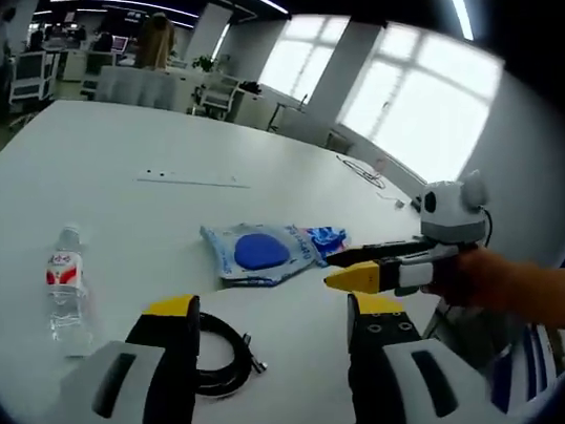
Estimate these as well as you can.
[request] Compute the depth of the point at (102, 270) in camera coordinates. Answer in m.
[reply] 0.22 m
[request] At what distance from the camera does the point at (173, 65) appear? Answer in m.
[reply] 3.10 m
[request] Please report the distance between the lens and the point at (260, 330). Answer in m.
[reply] 0.28 m
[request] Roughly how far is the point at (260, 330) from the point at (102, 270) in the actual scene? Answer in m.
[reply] 0.24 m
